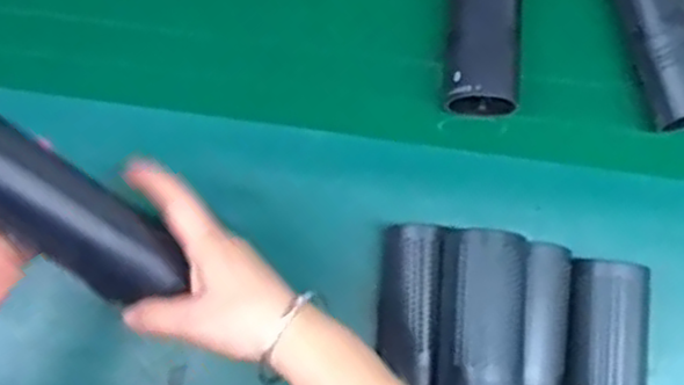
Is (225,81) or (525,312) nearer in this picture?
(525,312)

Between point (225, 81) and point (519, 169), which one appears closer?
point (519, 169)

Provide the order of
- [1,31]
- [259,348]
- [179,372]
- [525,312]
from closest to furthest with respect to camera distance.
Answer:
[259,348] < [525,312] < [179,372] < [1,31]

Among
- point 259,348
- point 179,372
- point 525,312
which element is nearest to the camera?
point 259,348

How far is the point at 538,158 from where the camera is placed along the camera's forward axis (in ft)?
2.090

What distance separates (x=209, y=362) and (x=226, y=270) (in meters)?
0.147

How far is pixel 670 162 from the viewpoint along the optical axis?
64.0 cm

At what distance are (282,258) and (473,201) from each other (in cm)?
15.2

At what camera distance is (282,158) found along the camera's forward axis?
0.615m

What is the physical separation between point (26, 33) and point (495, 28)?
384mm

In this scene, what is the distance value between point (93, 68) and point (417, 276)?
13.55 inches

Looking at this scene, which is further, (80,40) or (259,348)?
(80,40)

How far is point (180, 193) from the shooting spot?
1.618 ft

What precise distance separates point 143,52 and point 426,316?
0.343 metres

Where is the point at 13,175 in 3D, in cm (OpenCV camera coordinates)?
(-18.5, -0.9, 46.0)

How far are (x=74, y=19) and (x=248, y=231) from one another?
24.7 centimetres

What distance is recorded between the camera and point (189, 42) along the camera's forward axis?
70.3cm

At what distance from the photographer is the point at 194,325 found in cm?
45.3

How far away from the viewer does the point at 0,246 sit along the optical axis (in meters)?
0.484

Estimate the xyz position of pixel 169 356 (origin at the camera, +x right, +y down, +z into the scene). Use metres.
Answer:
(-0.127, 0.121, 0.601)

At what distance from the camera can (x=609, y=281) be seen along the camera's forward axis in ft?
1.814

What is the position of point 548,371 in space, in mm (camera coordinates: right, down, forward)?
(139, 120, 544)

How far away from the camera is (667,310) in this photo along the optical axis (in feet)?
1.991
